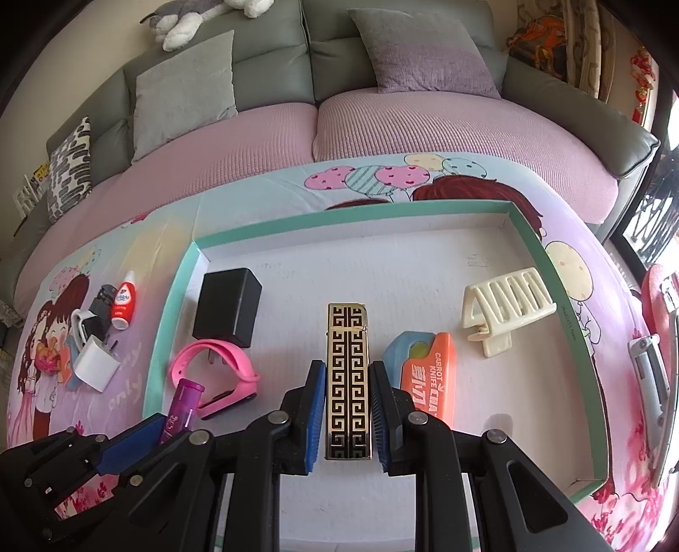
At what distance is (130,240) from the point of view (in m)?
0.287

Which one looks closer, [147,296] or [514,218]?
[514,218]

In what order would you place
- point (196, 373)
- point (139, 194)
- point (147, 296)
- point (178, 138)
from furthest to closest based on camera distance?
point (178, 138) → point (139, 194) → point (147, 296) → point (196, 373)

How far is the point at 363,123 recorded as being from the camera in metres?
0.400

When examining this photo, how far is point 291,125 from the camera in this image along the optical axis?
476mm

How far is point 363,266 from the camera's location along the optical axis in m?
0.200

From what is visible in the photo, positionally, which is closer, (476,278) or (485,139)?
(476,278)

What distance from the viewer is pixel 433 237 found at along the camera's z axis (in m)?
0.206

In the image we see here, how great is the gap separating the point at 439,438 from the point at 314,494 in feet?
0.326

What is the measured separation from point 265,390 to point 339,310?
0.248 ft

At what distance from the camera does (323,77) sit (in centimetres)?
62.1

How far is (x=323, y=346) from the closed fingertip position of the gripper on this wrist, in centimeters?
4.3

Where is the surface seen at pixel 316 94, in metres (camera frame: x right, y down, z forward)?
(-0.092, -0.689, 0.675)

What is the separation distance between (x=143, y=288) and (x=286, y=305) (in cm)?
18.8

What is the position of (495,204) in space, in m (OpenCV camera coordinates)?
(0.130, -0.082, 0.186)

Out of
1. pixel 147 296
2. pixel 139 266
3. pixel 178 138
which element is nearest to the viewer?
pixel 147 296

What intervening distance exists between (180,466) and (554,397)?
7.94 inches

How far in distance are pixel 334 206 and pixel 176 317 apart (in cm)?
17.9

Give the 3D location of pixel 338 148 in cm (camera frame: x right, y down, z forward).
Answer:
(-1.1, -25.4, 38.7)

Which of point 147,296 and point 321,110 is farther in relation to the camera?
point 321,110

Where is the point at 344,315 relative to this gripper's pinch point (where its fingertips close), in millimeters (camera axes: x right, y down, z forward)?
(-1, -29, 6)

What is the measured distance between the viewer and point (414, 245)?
0.205m

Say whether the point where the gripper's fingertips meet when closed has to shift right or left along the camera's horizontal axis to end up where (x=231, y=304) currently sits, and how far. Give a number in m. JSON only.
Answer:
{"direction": "left", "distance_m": 0.076}

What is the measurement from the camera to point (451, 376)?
0.419 ft

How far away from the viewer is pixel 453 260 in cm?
19.3

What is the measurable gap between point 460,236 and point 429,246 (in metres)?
0.031

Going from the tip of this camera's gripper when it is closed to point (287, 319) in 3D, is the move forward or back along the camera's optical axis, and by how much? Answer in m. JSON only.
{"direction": "forward", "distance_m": 0.054}
